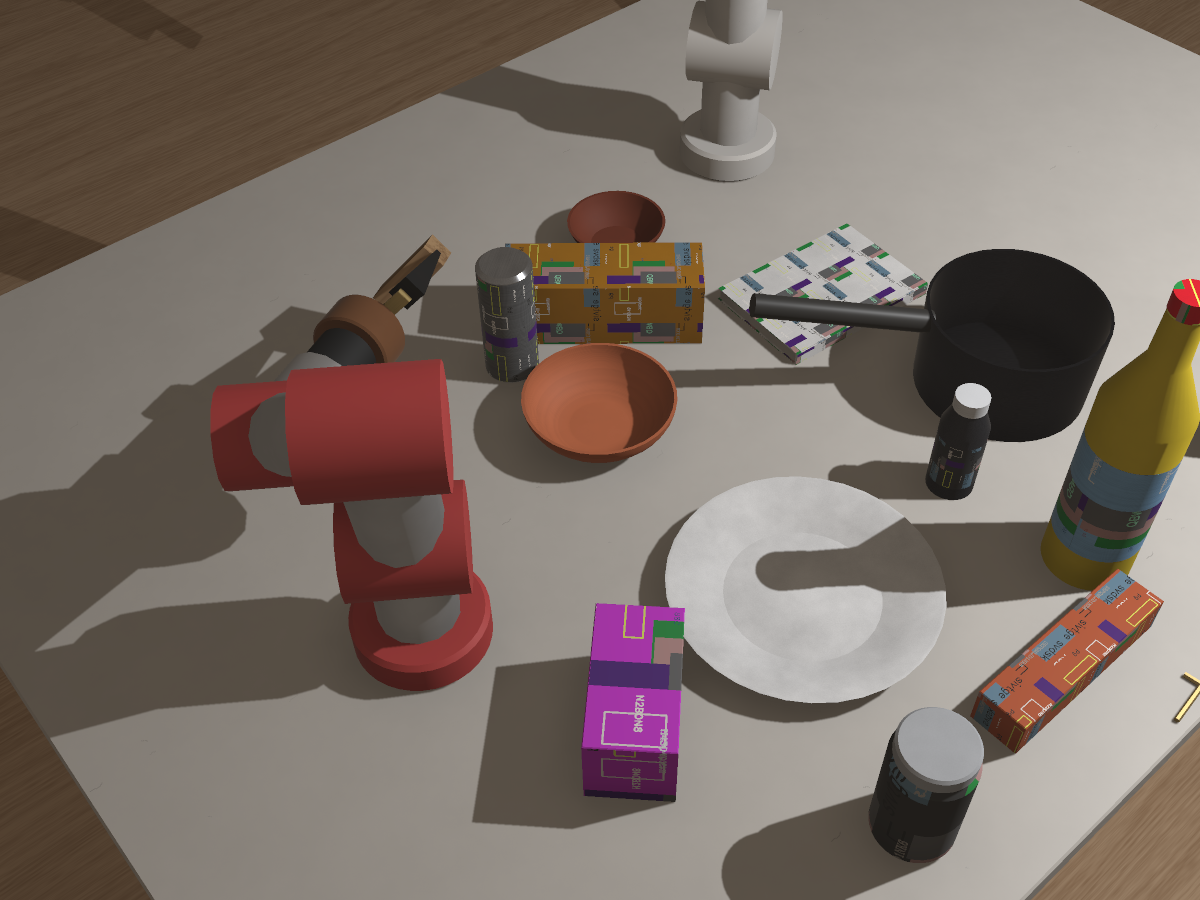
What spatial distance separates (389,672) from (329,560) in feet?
0.498

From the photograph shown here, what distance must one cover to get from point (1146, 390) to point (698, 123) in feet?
2.334

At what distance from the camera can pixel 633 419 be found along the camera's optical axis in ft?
4.145

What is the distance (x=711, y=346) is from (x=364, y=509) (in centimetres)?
54.0

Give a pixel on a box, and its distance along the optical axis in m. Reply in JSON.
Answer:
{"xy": [1065, 660], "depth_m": 1.037}

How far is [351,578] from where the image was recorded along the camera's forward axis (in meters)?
0.976

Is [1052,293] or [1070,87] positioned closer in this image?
[1052,293]

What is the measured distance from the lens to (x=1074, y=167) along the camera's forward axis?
5.008 feet

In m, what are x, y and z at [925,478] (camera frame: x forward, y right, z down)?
(1.212, 0.298, 0.026)

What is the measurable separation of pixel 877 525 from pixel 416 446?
1.628 ft

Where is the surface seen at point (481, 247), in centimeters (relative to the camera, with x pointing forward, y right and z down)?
(144.5, -12.9, -22.1)

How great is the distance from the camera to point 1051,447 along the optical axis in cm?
123.7

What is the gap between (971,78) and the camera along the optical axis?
5.421 feet

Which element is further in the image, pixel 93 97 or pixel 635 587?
pixel 93 97

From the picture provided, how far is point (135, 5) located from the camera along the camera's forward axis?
10.439 ft

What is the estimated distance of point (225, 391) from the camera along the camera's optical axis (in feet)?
3.524

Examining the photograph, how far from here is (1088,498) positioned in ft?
3.475

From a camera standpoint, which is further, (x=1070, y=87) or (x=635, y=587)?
(x=1070, y=87)
